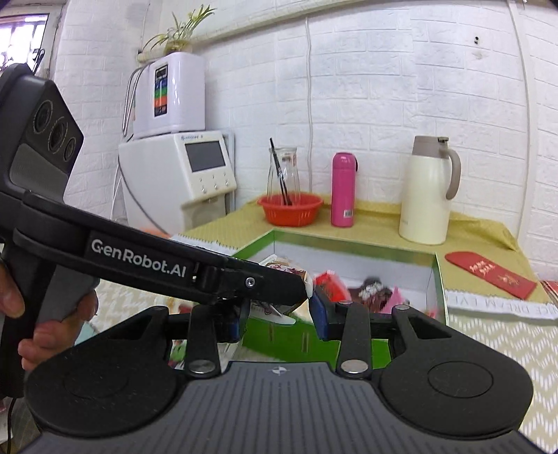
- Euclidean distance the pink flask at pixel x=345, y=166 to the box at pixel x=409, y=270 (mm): 364
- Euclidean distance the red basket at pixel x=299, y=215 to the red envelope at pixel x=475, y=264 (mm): 442
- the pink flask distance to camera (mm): 646
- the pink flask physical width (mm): 62
